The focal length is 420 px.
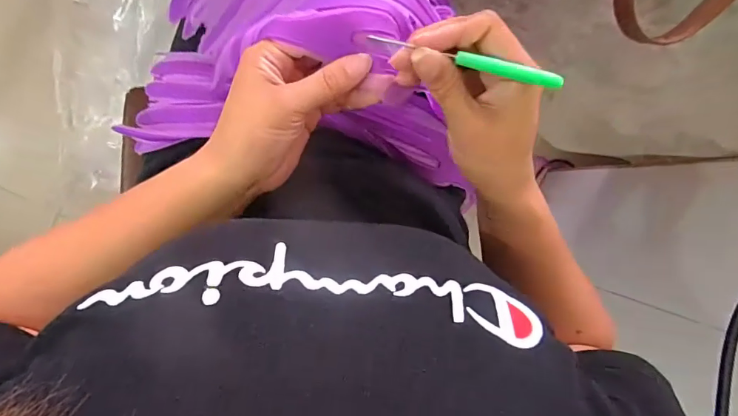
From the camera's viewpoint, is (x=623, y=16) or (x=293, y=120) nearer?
(x=293, y=120)

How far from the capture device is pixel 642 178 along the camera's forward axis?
2.573ft

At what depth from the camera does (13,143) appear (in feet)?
4.693

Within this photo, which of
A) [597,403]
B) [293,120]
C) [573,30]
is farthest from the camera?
[573,30]

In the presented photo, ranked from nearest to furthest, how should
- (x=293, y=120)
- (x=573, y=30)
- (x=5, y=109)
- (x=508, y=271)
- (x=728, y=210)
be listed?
(x=293, y=120)
(x=508, y=271)
(x=573, y=30)
(x=728, y=210)
(x=5, y=109)

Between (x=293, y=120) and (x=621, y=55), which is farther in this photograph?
(x=621, y=55)

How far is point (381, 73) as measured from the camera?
276 mm

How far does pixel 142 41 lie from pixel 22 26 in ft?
3.653

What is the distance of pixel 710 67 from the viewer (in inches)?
18.82

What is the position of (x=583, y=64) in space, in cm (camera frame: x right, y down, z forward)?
(29.3, -19.5, 57.6)

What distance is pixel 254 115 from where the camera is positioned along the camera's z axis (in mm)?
260

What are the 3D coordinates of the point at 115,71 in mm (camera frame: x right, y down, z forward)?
(-478, -257, 795)

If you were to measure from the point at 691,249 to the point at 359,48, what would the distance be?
0.651m

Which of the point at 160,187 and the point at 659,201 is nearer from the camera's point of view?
the point at 160,187

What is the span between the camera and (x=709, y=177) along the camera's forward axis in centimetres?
63.6

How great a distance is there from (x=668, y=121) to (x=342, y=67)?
57.7 centimetres

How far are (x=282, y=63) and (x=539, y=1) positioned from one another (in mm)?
382

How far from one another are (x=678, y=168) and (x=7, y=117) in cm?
187.4

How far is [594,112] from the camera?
68.1 cm

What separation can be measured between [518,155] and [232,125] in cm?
18.2

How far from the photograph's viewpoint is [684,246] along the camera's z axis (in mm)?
664

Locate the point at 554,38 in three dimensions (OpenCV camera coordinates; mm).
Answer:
(242, -221, 550)

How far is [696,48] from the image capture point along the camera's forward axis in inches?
17.90
